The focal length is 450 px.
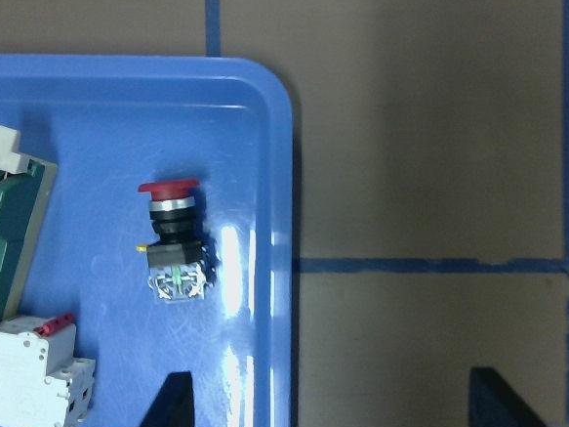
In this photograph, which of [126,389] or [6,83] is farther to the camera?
[126,389]

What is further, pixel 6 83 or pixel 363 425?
pixel 363 425

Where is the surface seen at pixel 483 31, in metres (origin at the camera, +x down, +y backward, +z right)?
(-0.121, -0.300, 0.133)

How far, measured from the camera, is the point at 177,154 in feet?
1.019

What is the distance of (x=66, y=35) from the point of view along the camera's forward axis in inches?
12.29

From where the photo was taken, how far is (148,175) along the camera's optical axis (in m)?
0.313

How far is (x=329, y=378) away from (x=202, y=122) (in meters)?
0.197

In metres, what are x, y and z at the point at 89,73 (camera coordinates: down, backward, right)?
(-0.087, -0.286, -0.122)

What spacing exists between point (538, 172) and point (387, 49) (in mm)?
131

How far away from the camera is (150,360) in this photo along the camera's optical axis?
31.7 centimetres

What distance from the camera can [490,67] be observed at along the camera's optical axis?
0.301 metres

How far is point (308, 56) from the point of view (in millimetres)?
306

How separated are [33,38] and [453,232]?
12.45 inches

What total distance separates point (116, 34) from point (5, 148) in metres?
0.104

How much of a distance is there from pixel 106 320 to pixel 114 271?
0.035 m

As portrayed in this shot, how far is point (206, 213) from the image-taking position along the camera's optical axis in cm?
31.2

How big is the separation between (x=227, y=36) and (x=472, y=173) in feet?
0.622

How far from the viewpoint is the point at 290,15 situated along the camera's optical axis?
0.305 meters

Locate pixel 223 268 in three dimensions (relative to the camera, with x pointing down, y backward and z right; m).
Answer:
(0.038, -0.312, -0.042)

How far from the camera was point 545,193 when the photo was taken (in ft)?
0.994
